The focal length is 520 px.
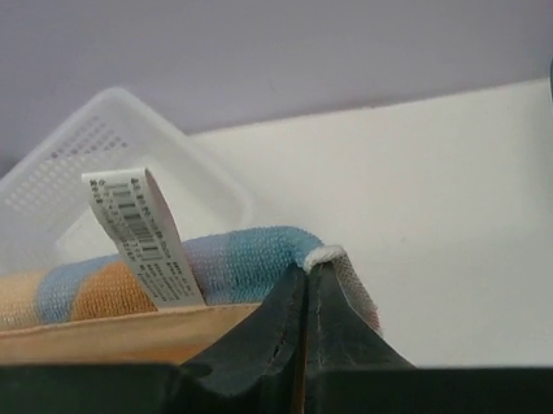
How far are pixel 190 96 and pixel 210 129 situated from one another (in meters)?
0.063

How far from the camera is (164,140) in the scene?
0.634 meters

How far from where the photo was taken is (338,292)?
115 millimetres

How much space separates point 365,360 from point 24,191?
2.372 feet

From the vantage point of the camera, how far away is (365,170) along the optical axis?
60.7 centimetres

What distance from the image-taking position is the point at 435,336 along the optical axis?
47.5 cm

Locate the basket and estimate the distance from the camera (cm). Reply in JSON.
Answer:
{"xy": [70, 158], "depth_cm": 73.2}

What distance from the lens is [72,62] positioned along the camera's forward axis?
663 mm

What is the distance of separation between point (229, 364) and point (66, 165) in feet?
2.342

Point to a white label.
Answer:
[143, 236]

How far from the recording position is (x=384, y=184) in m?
0.586

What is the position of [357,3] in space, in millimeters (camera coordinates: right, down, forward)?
(85, -211, 529)

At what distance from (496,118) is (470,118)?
29 millimetres

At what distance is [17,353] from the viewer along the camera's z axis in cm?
20.1

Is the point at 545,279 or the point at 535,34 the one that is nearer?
the point at 545,279

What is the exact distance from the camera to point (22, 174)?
0.703 meters

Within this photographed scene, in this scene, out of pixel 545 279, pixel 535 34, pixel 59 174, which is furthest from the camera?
pixel 59 174

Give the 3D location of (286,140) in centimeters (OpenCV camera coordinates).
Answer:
(1.4, -8.7, 68.1)

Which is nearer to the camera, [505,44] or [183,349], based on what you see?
[183,349]
